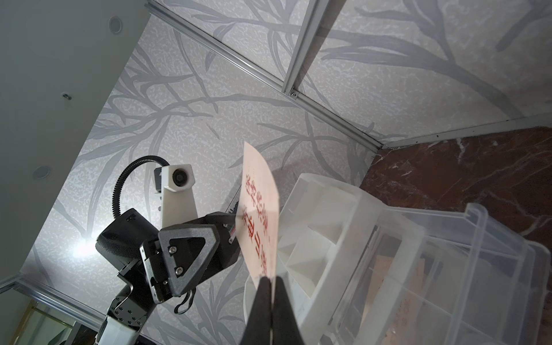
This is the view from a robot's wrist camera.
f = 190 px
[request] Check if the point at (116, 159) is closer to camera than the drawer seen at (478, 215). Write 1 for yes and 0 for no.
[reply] 0
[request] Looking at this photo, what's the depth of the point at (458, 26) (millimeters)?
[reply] Its depth is about 279 millimeters.
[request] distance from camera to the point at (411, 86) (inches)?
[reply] Approximately 16.4 inches.
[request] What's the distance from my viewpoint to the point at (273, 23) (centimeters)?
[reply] The point at (273, 23) sits about 46.9 centimeters away.
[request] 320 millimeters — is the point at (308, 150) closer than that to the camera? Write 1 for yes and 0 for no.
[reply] 0
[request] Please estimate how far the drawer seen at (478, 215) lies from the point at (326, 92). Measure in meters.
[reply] Somewhere around 0.544 meters.
